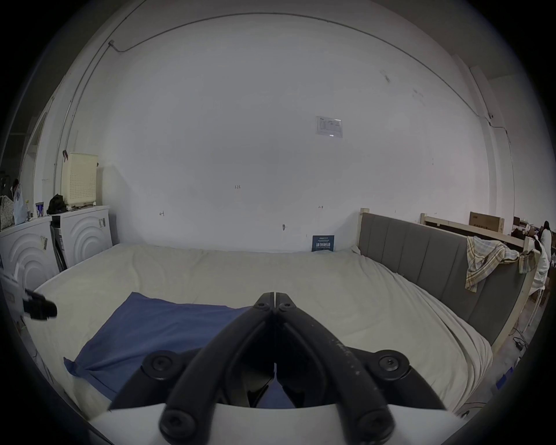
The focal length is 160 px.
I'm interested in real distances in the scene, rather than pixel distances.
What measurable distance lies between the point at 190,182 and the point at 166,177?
0.230m

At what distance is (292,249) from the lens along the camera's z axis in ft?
3.996

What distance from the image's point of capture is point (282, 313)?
0.080 meters

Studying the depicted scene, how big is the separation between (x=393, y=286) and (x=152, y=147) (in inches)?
73.37

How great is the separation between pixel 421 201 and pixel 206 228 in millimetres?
2021

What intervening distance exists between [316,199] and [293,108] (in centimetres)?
72.9

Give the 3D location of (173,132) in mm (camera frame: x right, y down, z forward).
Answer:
(-829, -719, 1005)

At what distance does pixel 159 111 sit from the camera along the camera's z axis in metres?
0.949

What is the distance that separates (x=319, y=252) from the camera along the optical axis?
1156mm

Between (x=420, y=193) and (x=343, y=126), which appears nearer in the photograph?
(x=343, y=126)

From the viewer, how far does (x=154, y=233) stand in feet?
3.666

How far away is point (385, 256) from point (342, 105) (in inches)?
46.84

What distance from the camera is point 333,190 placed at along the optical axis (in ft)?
3.848

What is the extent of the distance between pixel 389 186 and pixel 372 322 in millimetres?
1217

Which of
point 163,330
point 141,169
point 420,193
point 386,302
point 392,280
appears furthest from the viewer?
point 420,193

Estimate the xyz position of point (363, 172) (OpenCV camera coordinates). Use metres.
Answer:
(0.681, -0.408, 1.167)

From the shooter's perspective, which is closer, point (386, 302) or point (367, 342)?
point (367, 342)

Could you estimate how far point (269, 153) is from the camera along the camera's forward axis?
1.099m

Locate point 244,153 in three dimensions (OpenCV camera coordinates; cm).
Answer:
(-24.1, -49.3, 108.5)

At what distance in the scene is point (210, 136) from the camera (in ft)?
3.419

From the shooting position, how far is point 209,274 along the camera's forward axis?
746 millimetres

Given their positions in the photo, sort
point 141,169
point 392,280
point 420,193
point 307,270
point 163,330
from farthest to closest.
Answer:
point 420,193 → point 141,169 → point 307,270 → point 392,280 → point 163,330

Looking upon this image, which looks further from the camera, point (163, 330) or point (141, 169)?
point (141, 169)
